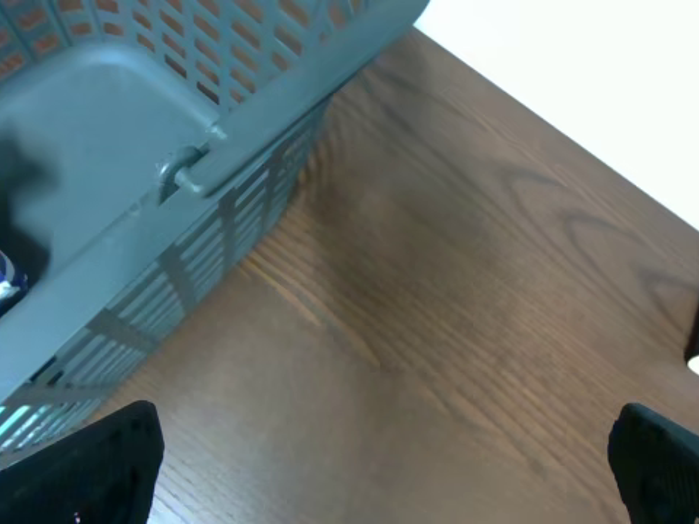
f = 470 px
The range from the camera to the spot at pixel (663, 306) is 48.9 centimetres.
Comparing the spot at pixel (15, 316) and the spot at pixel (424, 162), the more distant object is the spot at pixel (424, 162).
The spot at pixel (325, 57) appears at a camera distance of 16.3 centimetres.
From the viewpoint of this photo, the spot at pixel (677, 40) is 37.8 centimetres away.
